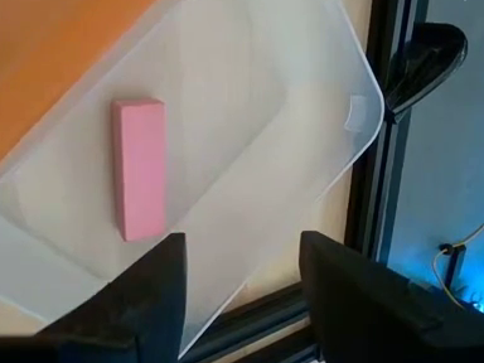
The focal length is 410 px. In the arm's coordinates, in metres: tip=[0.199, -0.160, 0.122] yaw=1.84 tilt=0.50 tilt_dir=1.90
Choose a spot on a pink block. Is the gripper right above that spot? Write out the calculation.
Pink block: pixel (139, 116)
Spot straight below the gripper: (103, 151)
Gap right in the picture ≈ 0.016 m
Gap up in the picture ≈ 0.020 m
Picture right, in the arm's axes = (cos(yaw), sin(yaw)) = (cos(1.84), sin(1.84)) = (-0.266, 0.964)
Picture up, in the arm's axes = (-sin(yaw), cos(yaw)) = (-0.964, -0.266)
Move = gap right × picture right + gap up × picture up = 0.016 × (-0.266, 0.964) + 0.020 × (-0.964, -0.266) = (-0.024, 0.010) m
Target = tip + move = (0.199, -0.160) + (-0.024, 0.010) = (0.175, -0.150) m
Length of the move = √((-0.024)² + 0.010²) = 0.026 m
Lined up (within 0.02 m)? 0.026 ≥ 0.02, so no
